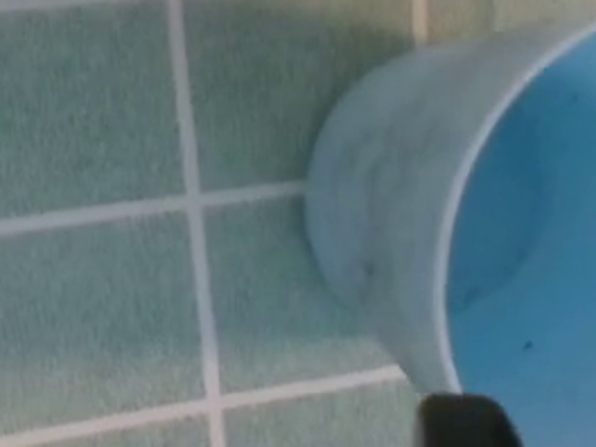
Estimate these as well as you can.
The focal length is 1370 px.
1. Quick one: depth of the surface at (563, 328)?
25.7cm.
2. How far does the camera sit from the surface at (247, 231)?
25.9cm.
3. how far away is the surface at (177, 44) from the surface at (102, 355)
5.9cm.
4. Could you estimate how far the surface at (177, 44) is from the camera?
25.0cm.
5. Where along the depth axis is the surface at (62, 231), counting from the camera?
24.8cm.
